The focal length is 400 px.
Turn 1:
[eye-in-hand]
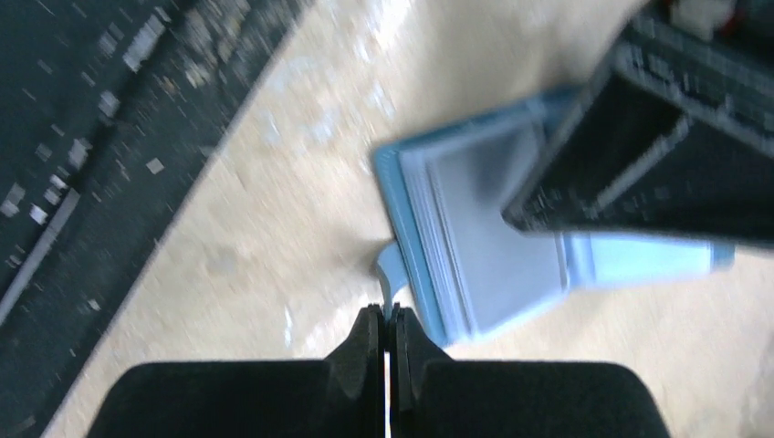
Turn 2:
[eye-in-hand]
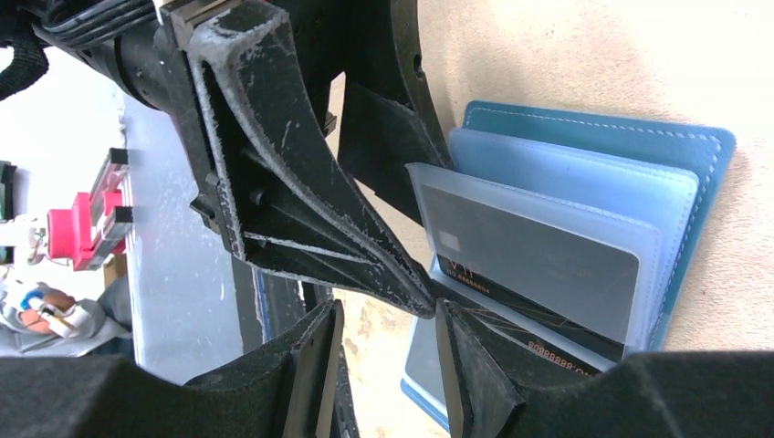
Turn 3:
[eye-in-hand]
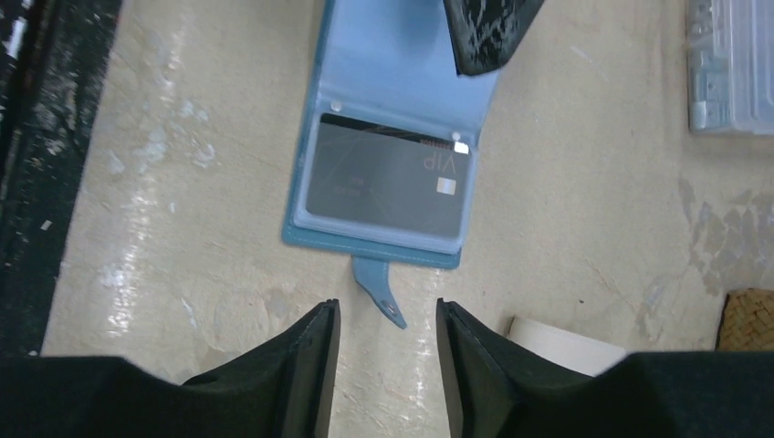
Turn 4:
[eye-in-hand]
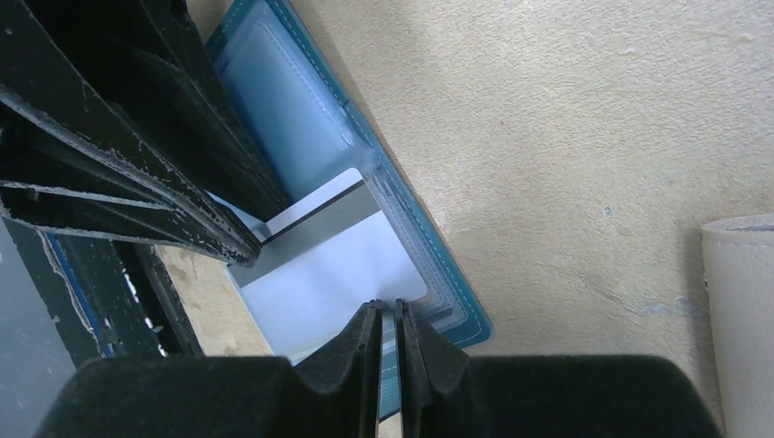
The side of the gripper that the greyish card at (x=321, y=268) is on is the left.
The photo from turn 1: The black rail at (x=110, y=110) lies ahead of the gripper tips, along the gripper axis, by 4.5 cm.
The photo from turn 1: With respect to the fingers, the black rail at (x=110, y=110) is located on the left.
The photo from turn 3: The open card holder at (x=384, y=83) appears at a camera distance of 21.7 cm.
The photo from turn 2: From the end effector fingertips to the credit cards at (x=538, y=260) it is 5.8 cm.
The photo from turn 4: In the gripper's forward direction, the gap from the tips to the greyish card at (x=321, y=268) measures 2.5 cm.
